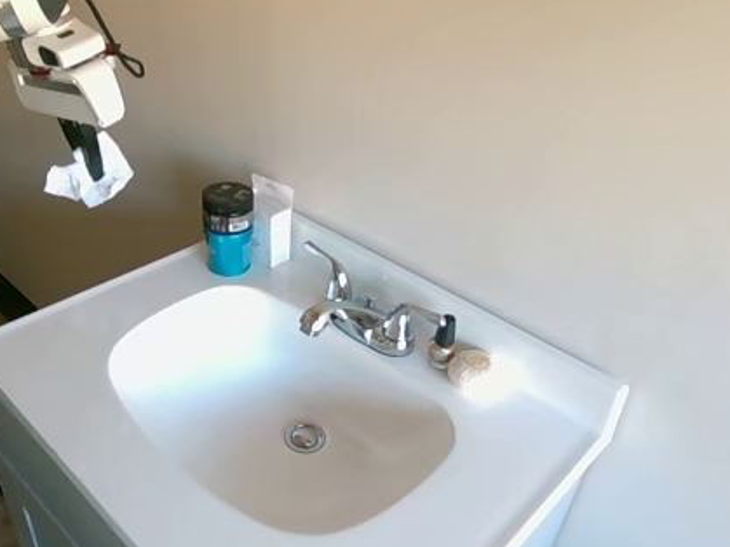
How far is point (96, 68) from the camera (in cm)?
81.3
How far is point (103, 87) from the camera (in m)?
0.82
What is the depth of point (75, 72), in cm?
80.1
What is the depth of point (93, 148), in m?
0.93
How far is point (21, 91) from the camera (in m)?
0.93
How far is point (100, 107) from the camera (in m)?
0.82
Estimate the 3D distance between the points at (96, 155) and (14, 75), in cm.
14.8
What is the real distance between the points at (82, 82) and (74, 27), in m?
0.08
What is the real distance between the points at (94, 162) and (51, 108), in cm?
9.0
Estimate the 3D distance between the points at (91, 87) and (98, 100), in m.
0.02
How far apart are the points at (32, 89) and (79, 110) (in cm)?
10.4
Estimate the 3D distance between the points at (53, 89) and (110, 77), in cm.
9.4
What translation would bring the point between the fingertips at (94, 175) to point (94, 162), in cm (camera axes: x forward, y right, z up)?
-1.9, 0.5, 1.4
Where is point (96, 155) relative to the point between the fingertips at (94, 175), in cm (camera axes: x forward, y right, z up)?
-2.2, 0.9, 2.3
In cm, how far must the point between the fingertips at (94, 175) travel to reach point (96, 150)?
4.1
